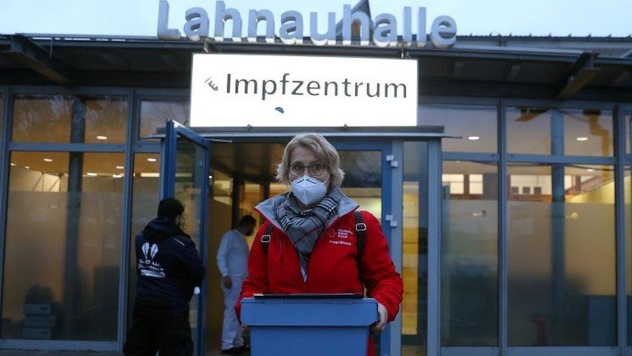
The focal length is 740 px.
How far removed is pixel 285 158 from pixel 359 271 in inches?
21.0

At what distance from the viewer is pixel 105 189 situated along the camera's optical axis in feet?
30.0

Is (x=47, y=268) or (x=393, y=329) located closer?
(x=393, y=329)

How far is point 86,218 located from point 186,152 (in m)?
3.09

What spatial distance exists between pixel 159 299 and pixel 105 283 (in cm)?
326

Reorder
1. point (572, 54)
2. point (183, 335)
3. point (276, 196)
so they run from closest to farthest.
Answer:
point (276, 196) → point (183, 335) → point (572, 54)

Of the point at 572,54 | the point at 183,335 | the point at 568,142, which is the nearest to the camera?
the point at 183,335

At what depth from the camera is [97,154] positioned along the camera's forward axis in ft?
30.0

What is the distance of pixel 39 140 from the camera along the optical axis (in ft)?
30.2

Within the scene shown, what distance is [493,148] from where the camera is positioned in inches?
360

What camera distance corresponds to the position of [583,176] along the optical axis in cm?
920

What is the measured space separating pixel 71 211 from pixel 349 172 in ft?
13.2

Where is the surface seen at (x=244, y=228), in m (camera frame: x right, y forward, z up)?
(-0.90, 9.28, -0.63)

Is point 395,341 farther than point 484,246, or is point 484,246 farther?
point 484,246

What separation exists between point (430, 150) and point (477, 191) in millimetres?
2639

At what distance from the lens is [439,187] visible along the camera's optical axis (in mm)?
6688

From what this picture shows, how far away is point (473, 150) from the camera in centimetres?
909

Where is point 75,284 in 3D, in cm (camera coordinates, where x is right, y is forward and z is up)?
(-295, 908, -130)

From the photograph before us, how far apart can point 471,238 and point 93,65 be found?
196 inches

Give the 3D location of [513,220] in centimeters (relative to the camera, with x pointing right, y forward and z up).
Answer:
(241, 907, -52)

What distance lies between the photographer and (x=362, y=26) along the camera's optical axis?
7.95m

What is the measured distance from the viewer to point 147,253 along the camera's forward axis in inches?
242

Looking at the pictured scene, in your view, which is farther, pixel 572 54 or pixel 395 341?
pixel 572 54
